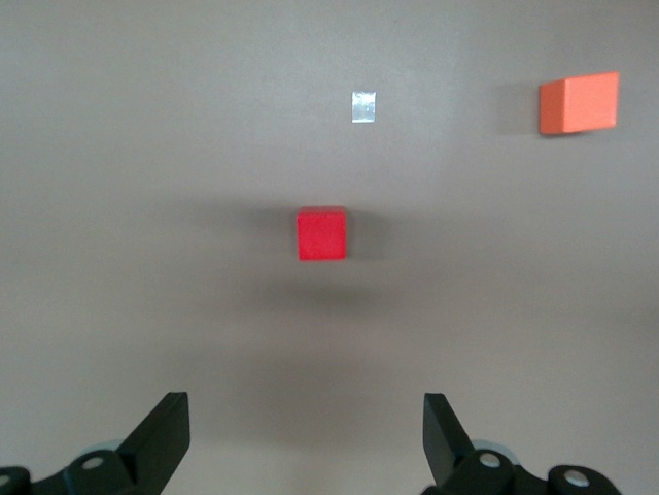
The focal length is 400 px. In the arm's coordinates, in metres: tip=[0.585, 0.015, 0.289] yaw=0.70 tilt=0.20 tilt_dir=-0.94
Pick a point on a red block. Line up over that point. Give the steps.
Red block: at (321, 224)
Where the gripper would land: (325, 243)
Error right in the picture ≈ -0.003 m
Error up in the picture ≈ 0.020 m
Picture right, in the arm's axes = (cos(yaw), sin(yaw)) = (cos(0.70), sin(0.70)) = (0.765, 0.644)
Picture up, in the arm's axes = (-sin(yaw), cos(yaw)) = (-0.644, 0.765)
Move = error right × picture right + error up × picture up = -0.003 × (0.765, 0.644) + 0.020 × (-0.644, 0.765) = (-0.015, 0.013) m
Goal = tip + move = (0.585, 0.015) + (-0.015, 0.013) = (0.570, 0.028) m
Distance to move = √((-0.015)² + 0.013²) = 0.01985 m
Lined up before the move (within 0.02 m)? 0.01985 < 0.02, so yes
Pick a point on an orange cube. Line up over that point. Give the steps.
Orange cube: at (578, 103)
Where the gripper would land: (325, 243)
Error right in the picture ≈ 0.240 m
Error up in the picture ≈ 0.130 m
Picture right, in the arm's axes = (cos(yaw), sin(yaw)) = (cos(0.70), sin(0.70)) = (0.765, 0.644)
Picture up, in the arm's axes = (-sin(yaw), cos(yaw)) = (-0.644, 0.765)
Move = error right × picture right + error up × picture up = 0.240 × (0.765, 0.644) + 0.130 × (-0.644, 0.765) = (0.100, 0.254) m
Goal = tip + move = (0.585, 0.015) + (0.100, 0.254) = (0.685, 0.269) m
Distance to move = √(0.100² + 0.254²) = 0.273 m
Lined up before the move (within 0.02 m)? 0.273 ≥ 0.02, so no
